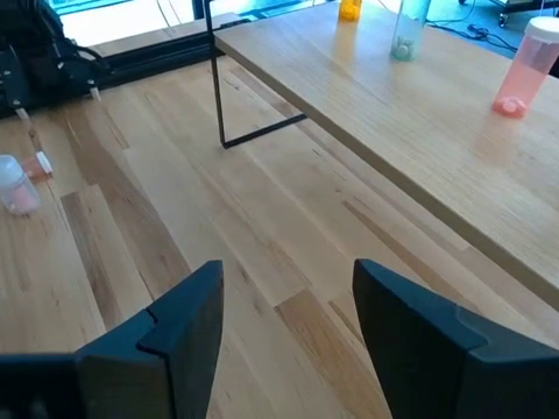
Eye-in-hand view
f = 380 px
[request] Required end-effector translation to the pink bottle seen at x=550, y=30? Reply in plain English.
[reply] For the tool tip to get to the pink bottle seen at x=550, y=30, move it 16.8 cm to the right, 7.8 cm up and 15.9 cm forward.
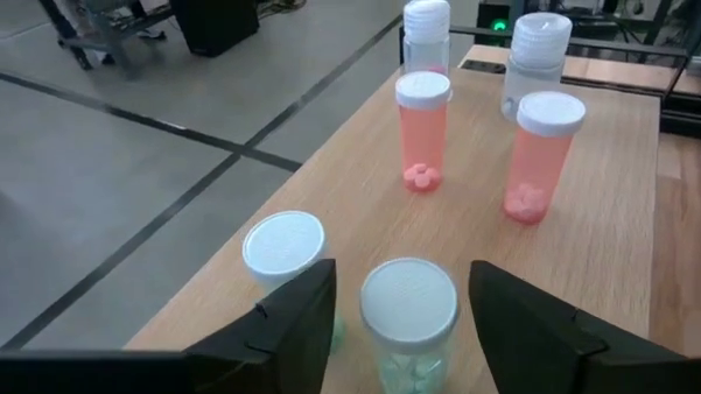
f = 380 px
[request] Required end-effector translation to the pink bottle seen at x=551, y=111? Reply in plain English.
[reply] For the tool tip to get to the pink bottle seen at x=551, y=111, move it 6.3 cm to the right, 4.2 cm up and 6.7 cm forward.
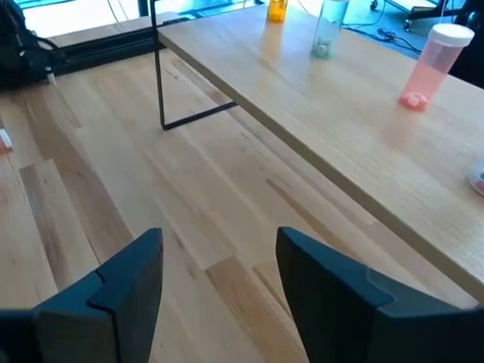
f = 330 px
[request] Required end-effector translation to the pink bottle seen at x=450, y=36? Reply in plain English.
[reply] For the tool tip to get to the pink bottle seen at x=450, y=36, move it 17.0 cm to the right, 7.3 cm up and 15.8 cm forward.
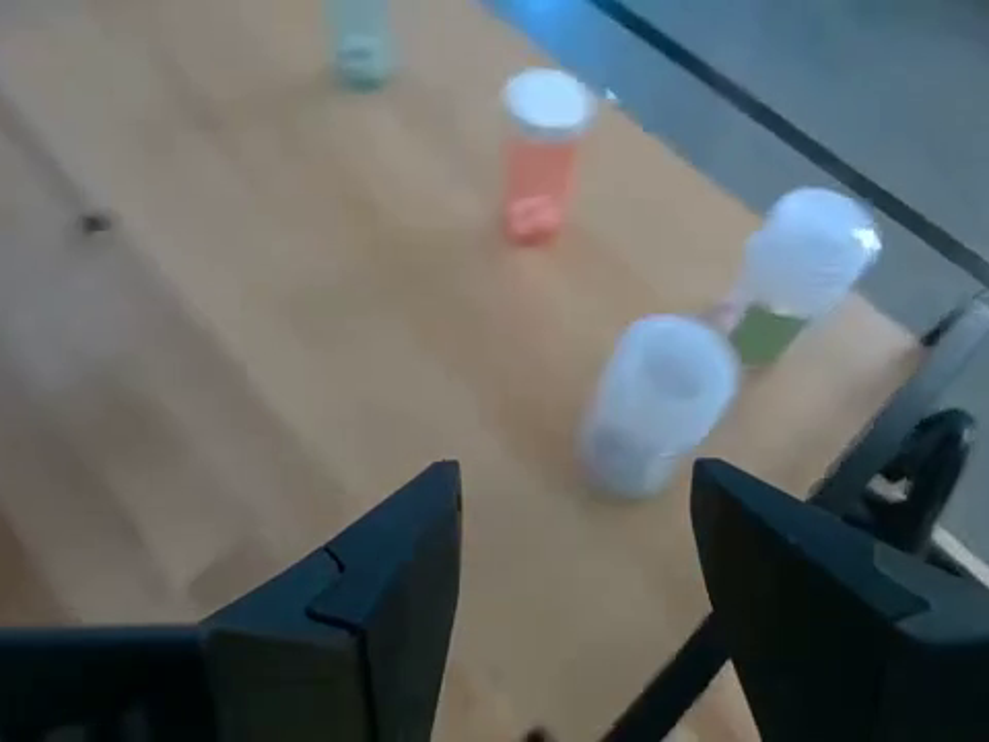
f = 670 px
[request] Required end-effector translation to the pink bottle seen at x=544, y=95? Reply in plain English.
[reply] For the tool tip to get to the pink bottle seen at x=544, y=95, move it 0.5 cm to the left, 6.3 cm up and 12.9 cm forward.
